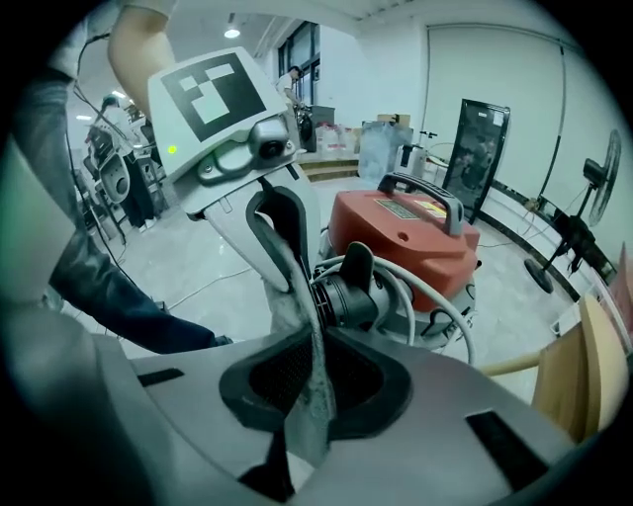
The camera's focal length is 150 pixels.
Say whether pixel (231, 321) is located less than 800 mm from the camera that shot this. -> Yes.
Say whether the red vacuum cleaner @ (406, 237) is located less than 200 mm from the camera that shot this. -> Yes.
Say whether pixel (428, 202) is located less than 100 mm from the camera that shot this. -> No.
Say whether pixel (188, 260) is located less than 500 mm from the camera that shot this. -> No.
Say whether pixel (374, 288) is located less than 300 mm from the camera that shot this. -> Yes.
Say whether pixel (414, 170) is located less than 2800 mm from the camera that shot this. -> Yes.
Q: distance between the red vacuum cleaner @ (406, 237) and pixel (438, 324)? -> Roughly 117 mm.
